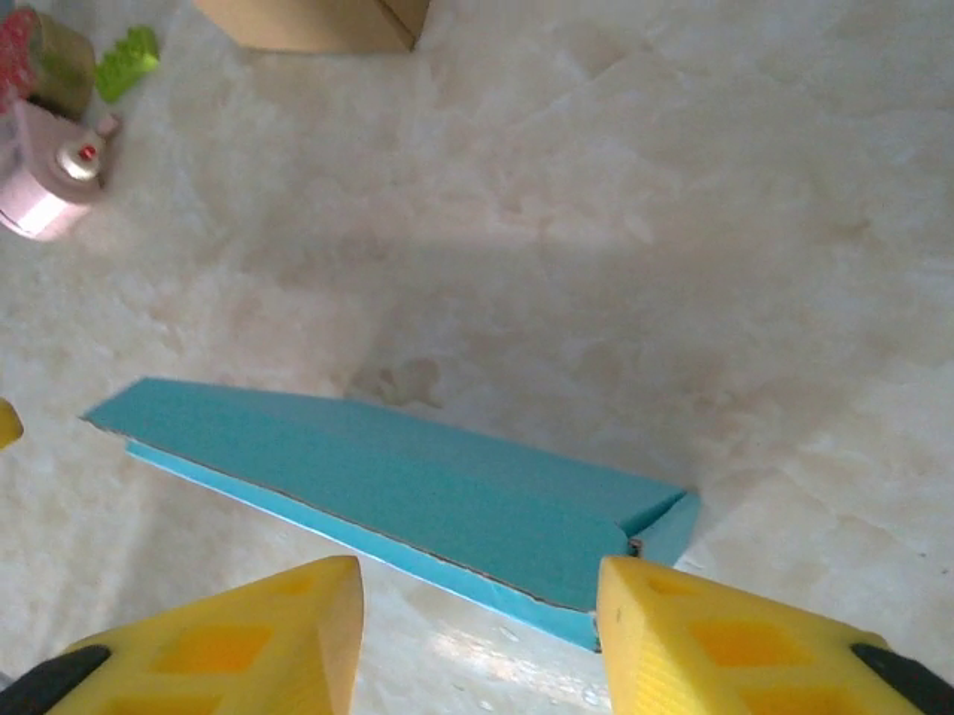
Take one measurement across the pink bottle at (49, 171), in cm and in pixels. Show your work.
True size ~ 9.6 cm
Edges: (37, 238), (59, 118)
Apparent size = sqrt((59 - 37)**2 + (238 - 118)**2) = 122 px
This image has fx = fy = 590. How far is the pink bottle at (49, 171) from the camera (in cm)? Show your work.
Distance from the camera = focal length * true size / apparent size = 590 * 9.6 / 122 = 46.4 cm
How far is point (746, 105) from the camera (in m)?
0.258
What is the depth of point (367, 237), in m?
0.347
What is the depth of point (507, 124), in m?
0.312
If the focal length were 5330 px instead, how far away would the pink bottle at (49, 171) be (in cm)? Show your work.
Distance from the camera = focal length * true size / apparent size = 5330 * 9.6 / 122 = 419.4 cm
